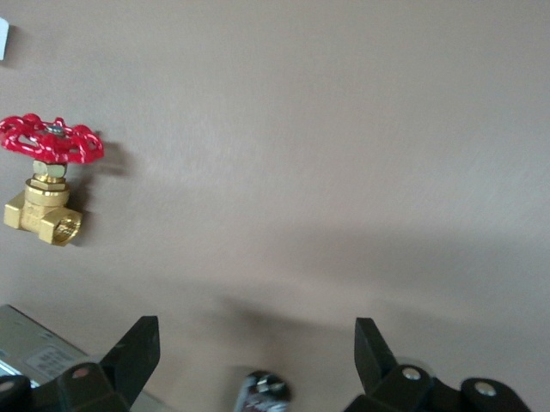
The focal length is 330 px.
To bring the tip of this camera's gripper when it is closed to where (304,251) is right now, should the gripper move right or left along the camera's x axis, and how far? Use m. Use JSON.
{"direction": "right", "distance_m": 0.027}

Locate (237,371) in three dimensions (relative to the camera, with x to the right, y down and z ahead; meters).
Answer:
(-0.026, 0.104, 0.213)

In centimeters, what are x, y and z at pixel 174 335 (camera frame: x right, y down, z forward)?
(-6.7, 8.2, 21.6)

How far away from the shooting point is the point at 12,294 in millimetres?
226

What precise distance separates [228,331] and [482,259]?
16.2 centimetres

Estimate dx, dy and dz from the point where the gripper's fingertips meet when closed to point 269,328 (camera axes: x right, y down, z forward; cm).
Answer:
(0.5, 1.3, 4.6)

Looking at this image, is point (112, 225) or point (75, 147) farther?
point (112, 225)

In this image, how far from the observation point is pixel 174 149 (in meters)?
0.212

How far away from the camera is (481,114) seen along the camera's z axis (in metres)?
0.194

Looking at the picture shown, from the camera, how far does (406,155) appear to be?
0.199 m

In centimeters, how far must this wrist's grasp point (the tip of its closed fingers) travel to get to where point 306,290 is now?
5.3

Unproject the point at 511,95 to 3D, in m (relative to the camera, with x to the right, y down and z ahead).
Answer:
(0.136, -0.066, 0.192)

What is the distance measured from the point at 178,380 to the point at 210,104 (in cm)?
18.0

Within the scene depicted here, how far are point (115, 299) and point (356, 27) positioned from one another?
0.230 meters

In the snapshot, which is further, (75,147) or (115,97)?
(115,97)

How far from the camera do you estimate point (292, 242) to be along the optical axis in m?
0.207

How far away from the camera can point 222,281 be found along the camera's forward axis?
212mm

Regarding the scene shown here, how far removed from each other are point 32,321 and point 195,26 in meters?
0.224

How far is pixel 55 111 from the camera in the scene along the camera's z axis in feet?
0.717

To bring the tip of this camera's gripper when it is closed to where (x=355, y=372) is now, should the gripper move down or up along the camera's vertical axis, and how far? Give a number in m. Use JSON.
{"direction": "down", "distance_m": 0.039}

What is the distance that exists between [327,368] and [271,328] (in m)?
0.043

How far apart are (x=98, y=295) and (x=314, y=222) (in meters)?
0.151

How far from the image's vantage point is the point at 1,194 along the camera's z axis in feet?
0.736

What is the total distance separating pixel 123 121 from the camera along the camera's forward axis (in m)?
0.214
